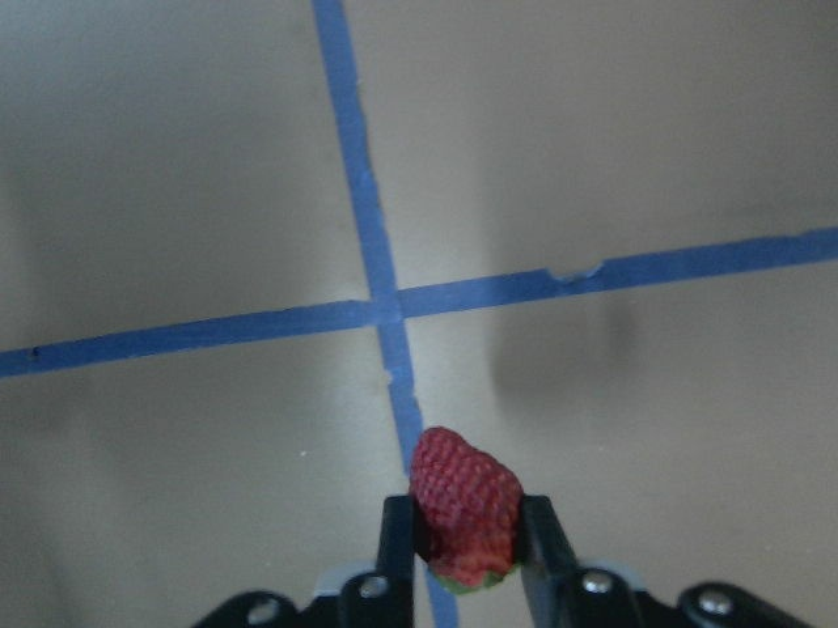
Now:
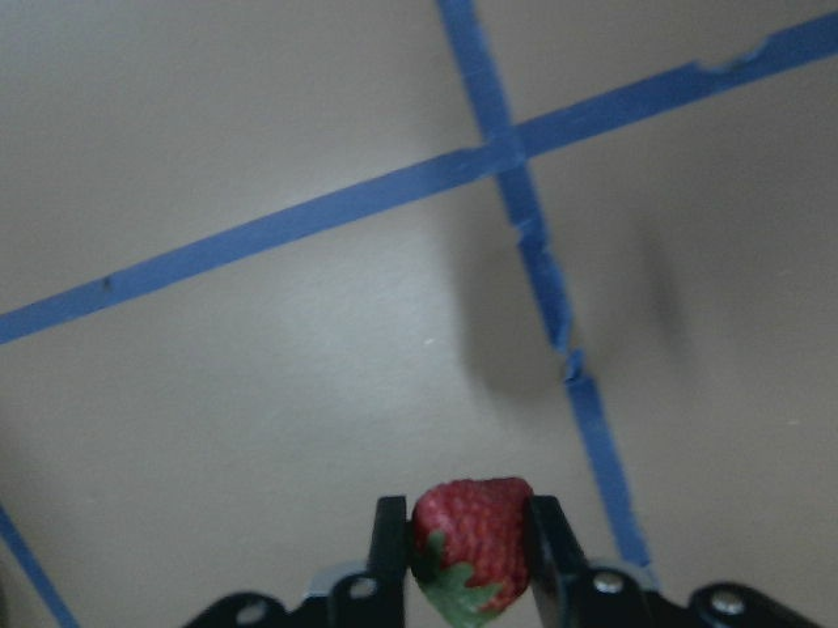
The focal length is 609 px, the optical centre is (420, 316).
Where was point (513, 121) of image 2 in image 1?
[397, 287]
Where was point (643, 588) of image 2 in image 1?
on the gripper
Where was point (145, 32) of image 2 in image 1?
[111, 158]
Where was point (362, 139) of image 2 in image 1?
[274, 276]
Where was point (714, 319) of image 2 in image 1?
[545, 478]
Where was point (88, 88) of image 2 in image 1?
[56, 191]
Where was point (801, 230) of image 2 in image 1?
[620, 417]
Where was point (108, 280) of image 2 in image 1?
[36, 351]
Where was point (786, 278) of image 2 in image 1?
[605, 454]
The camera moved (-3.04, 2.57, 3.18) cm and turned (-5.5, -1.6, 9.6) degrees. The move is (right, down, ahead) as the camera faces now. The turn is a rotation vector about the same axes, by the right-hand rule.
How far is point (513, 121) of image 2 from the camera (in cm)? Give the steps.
In image 1: (397, 287)
Lens distortion: small
Corrected for the turn = (397, 287) rotated by (5.5, 1.6, -9.6) degrees = (404, 231)
Shift in y = 231 − 121 = 110 px
Pixels from centre = 231 − 316 = -85 px
Depth = (focal length × move down − pixels from centre × move ahead) / shift = (609 × 2.57 − (-85) × 3.18) / 110 = (1565.13 − (-270.3)) / 110 = 1835.43 / 110 = 16.7 cm
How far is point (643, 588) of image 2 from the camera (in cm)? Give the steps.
In image 1: it moves with the camera, so can't triangulate
Depth ≈ 11.3 cm
